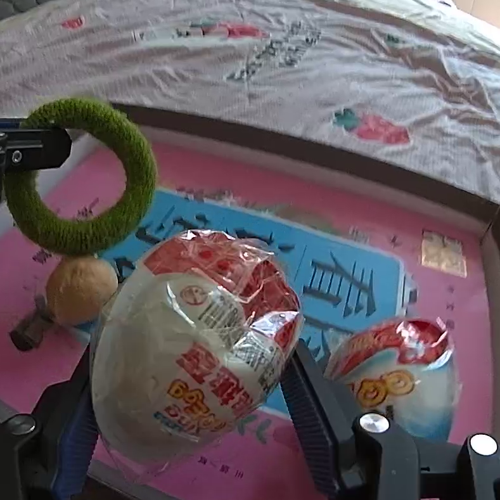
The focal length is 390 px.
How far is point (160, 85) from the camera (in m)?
0.360
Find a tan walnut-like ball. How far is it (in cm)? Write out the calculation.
Pixel: (79, 289)
Opposite edges: (55, 322), (99, 258)
Span in pixels = √((99 − 55)² + (322 − 258)²) = 78 px
Real span ≈ 3.6 cm
Depth = focal length × real span / span in pixels = 390 × 3.6 / 78 = 18.0 cm
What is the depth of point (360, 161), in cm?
23.7
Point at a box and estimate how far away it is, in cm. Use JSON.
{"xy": [497, 248], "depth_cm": 19.5}
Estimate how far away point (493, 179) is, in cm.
27.6
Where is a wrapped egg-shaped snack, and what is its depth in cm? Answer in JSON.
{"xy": [203, 344], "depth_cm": 8.3}
